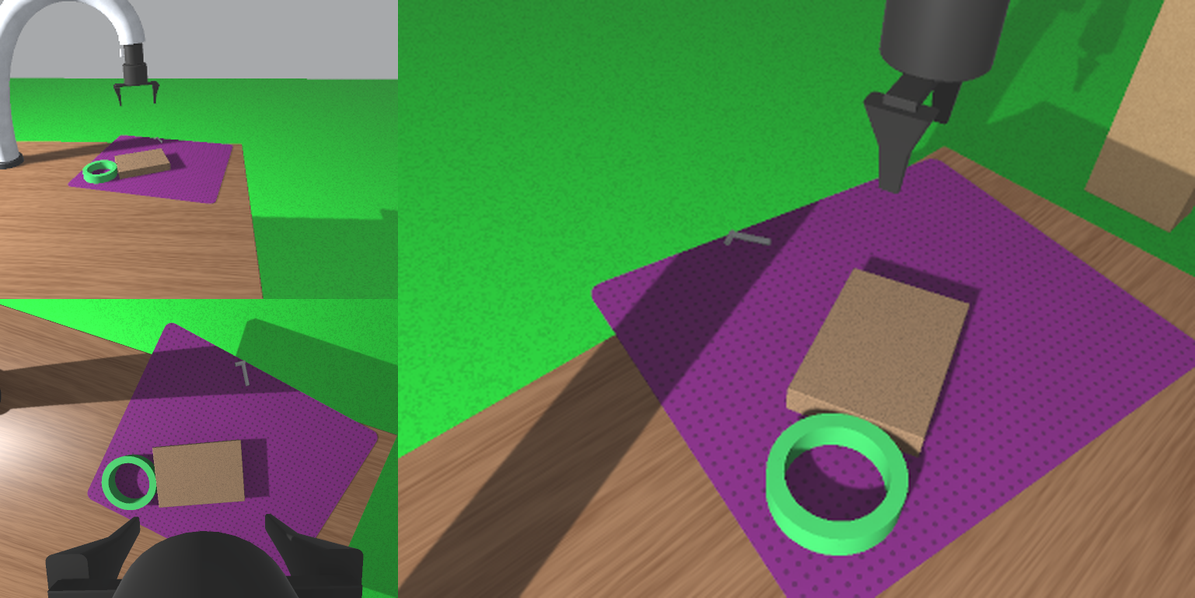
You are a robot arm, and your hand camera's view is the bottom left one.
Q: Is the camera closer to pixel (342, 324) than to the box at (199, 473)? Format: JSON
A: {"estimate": false}
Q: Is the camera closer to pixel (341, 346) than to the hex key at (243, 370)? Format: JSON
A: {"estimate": false}
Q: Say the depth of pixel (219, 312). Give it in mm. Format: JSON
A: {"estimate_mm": 1120}
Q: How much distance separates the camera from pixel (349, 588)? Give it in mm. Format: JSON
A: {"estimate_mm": 65}
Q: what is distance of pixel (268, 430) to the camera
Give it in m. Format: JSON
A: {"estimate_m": 0.326}
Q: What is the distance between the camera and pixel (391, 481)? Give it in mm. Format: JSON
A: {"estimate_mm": 1196}
